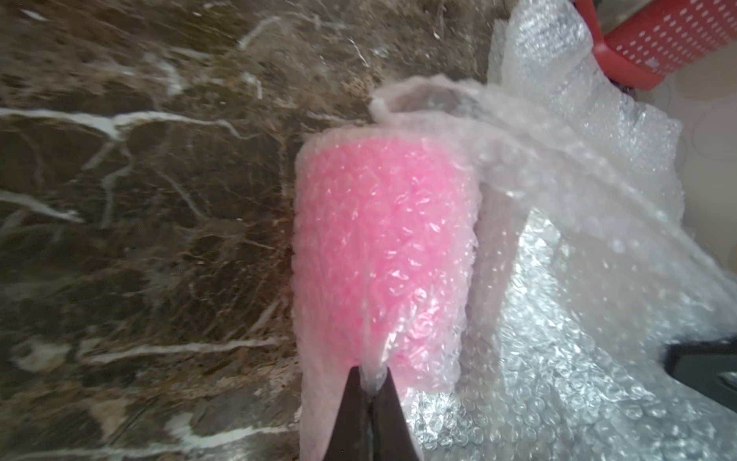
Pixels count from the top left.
Need to know the nearer one: the spot at pixel 246,258 or the spot at pixel 401,54.
Answer:
The spot at pixel 246,258.
the depth at the spot at pixel 674,20?
Answer:
0.348 metres.
what depth is the spot at pixel 105,408 at
Answer:
0.117 metres.
Can you tell if the spot at pixel 172,172 is closer to the camera than the spot at pixel 209,20? Yes or no?
Answer:
Yes.
How far does the spot at pixel 148,171 lie from the point of view of this shot?
Answer:
0.139 metres.
Checking: how far is the spot at pixel 401,54 from the spot at pixel 105,408?
Answer:
0.297 metres.
